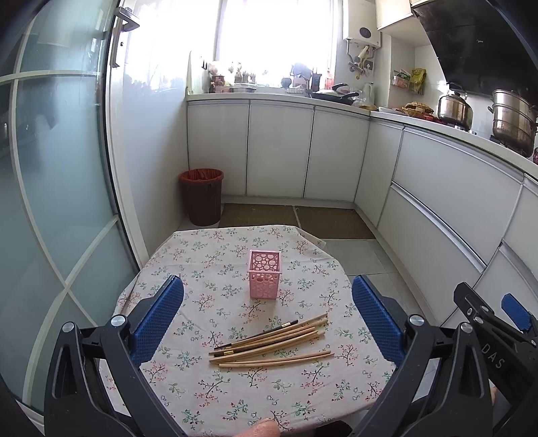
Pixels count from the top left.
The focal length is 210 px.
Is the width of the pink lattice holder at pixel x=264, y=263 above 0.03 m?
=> yes
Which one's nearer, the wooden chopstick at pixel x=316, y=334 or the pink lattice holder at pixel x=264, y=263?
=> wooden chopstick
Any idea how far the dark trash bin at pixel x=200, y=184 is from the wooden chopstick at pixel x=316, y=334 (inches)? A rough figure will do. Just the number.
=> 37
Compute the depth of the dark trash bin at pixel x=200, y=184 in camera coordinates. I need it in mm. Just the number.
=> 1088
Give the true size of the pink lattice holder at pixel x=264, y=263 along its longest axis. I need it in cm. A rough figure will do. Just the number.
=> 12
